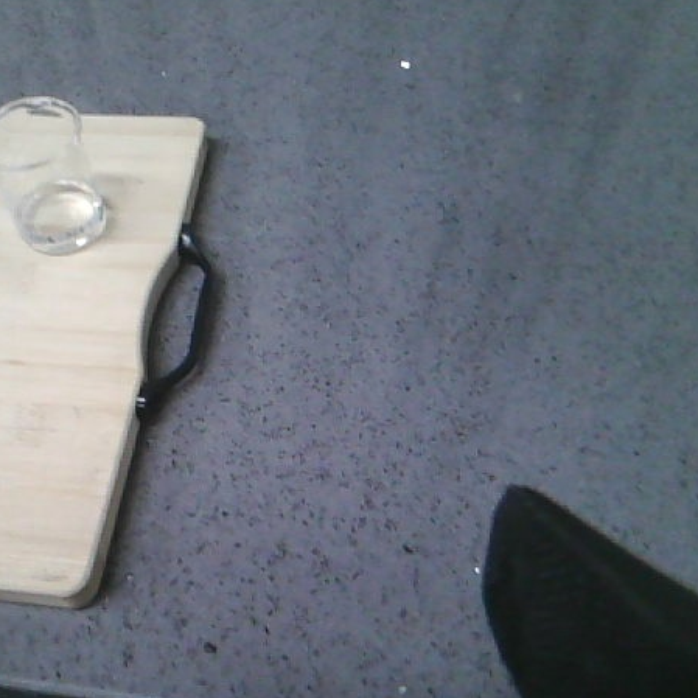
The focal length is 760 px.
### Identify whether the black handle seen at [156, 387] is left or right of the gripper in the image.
Pretty sure it's left.

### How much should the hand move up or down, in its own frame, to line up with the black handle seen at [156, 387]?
Move the gripper 6.7 centimetres down.

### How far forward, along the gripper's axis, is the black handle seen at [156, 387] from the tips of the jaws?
The black handle seen at [156, 387]: 20.8 centimetres.

